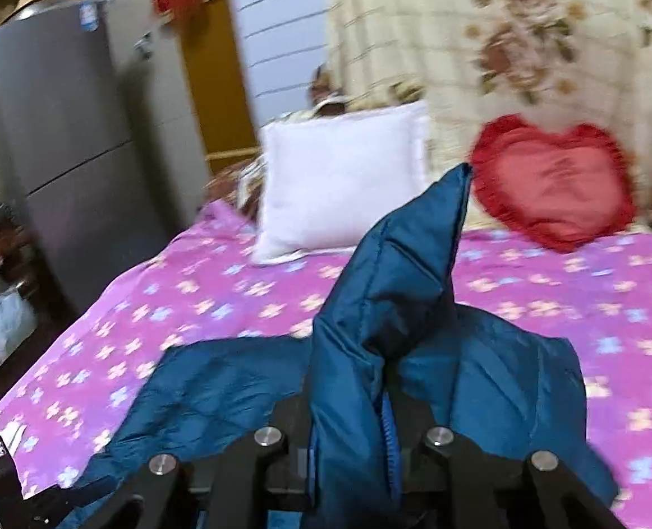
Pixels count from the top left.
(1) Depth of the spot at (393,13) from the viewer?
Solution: Approximately 26.6 inches.
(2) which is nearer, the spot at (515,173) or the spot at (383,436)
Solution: The spot at (383,436).
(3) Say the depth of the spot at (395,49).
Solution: Approximately 28.2 inches.
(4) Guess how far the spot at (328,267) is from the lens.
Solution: Approximately 26.9 inches.
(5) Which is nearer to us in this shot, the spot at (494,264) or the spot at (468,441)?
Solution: The spot at (468,441).
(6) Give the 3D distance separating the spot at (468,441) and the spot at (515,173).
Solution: Approximately 32.1 inches.
